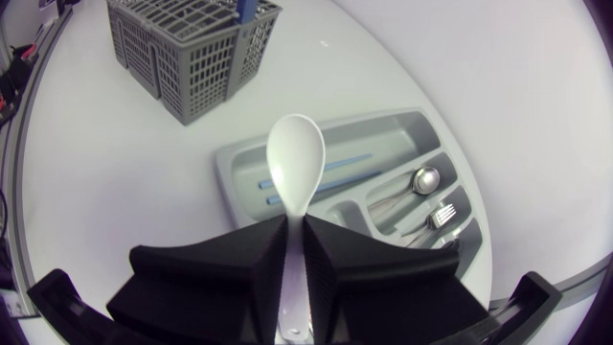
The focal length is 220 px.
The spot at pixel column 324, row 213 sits 203 millimeters from the camera.
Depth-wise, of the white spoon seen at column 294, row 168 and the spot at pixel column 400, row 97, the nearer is the white spoon seen at column 294, row 168.
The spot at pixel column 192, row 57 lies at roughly 156 millimeters from the camera.
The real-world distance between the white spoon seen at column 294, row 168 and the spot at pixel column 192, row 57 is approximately 136 millimeters.
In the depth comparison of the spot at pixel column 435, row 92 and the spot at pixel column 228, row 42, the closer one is the spot at pixel column 228, row 42.
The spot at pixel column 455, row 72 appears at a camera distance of 439 millimeters.
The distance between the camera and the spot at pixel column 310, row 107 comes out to 323 millimeters.
